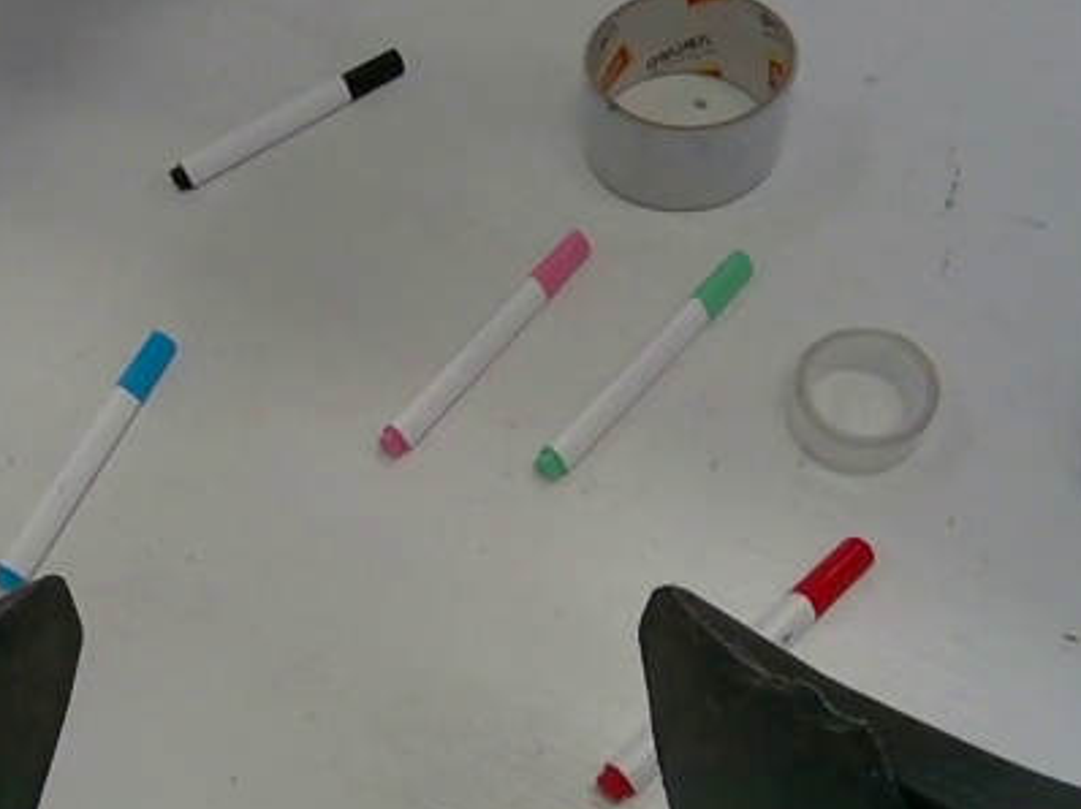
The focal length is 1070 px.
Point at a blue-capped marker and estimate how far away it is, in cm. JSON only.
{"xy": [88, 462], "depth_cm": 43.1}
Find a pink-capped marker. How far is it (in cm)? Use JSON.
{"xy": [482, 346], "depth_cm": 42.1}
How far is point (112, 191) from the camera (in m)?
0.50
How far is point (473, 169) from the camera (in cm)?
47.2
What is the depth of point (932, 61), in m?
0.46
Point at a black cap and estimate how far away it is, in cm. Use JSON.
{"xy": [376, 74], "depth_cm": 50.0}
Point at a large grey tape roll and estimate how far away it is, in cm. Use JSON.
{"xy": [691, 153], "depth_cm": 41.5}
